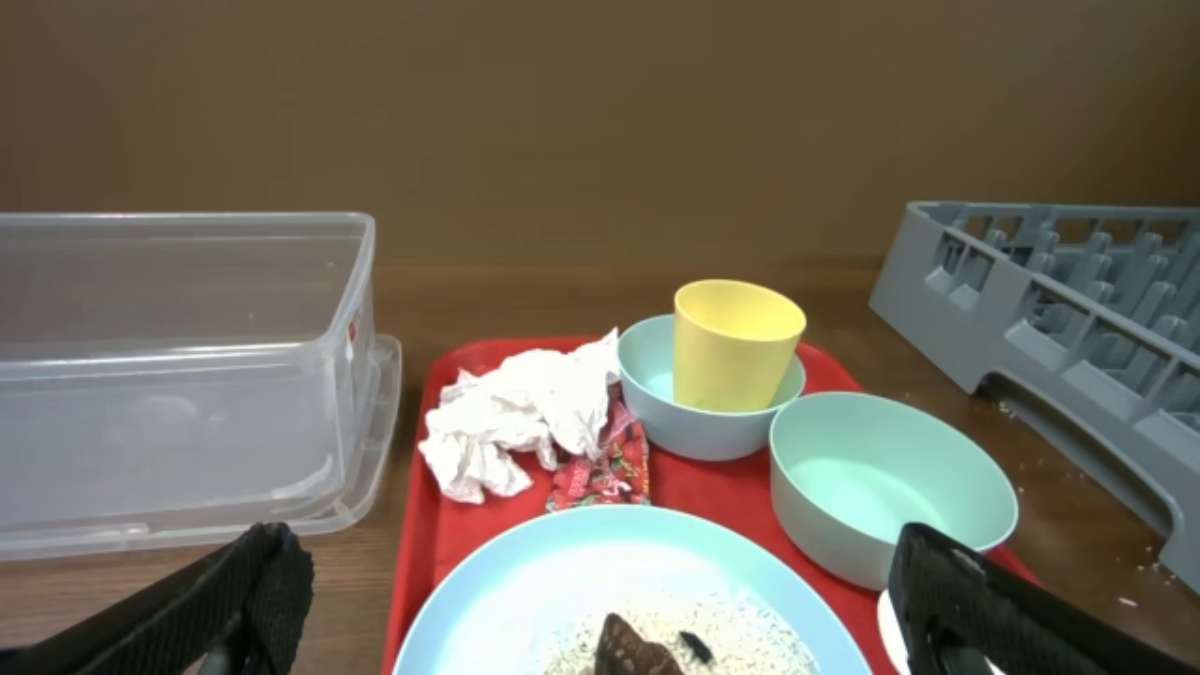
(1) Give your best guess for how wide the cup is. Use cm.
Solution: 6.6 cm.
(2) Give me the range from the camera to the grey rack. Use cm.
Solution: 41.7 cm.
(3) What distance is the white napkin from the camera at? Use cm.
Solution: 36.4 cm.
